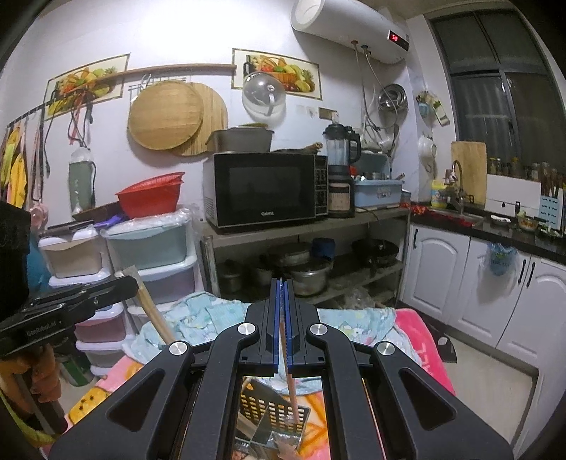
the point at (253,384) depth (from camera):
23.6 centimeters.
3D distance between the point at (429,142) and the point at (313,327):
173.9 centimeters.
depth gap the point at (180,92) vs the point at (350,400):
76.7 centimeters.
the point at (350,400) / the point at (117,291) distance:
16.3 centimeters.
